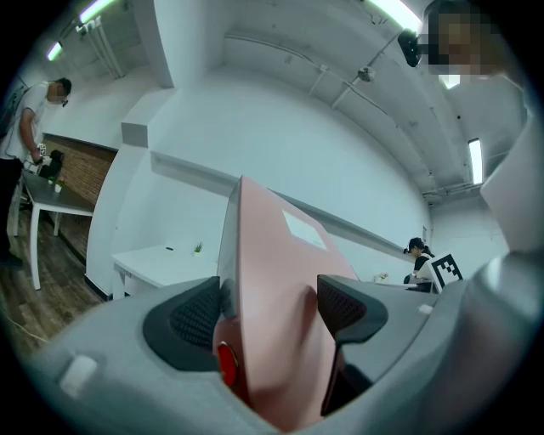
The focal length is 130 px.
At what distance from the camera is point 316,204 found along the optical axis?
1.22m

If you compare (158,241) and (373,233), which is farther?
(373,233)

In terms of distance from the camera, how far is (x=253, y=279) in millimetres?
73

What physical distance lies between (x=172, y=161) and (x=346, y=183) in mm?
1872

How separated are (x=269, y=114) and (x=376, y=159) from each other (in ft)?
5.92

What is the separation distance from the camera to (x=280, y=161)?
45.86 inches

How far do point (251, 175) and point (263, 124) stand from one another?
2.042 ft

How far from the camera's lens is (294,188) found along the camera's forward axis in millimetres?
1171

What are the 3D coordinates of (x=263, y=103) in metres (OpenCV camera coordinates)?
(-0.109, -1.315, 1.207)

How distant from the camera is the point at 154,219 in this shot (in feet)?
3.11

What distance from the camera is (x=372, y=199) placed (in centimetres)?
150.3

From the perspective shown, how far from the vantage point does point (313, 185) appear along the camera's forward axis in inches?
48.61

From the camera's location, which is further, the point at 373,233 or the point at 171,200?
the point at 373,233

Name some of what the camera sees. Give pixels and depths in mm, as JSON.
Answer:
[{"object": "pink folder", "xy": [272, 279], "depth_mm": 80}]

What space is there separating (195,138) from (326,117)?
1671 mm

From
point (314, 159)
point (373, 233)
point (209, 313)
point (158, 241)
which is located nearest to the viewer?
point (209, 313)

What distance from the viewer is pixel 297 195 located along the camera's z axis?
1.17 metres

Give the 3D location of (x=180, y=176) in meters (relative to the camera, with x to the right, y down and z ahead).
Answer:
(-0.890, -0.386, 1.062)
